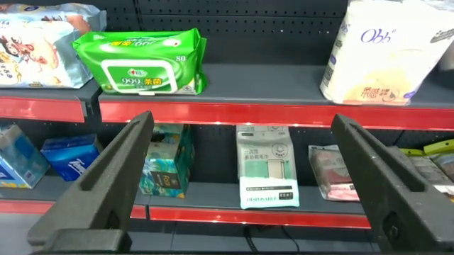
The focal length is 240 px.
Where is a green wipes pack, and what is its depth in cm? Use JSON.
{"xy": [142, 60], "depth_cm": 36.3}
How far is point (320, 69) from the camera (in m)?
0.51
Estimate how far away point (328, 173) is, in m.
0.74
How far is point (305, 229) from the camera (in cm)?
98.7
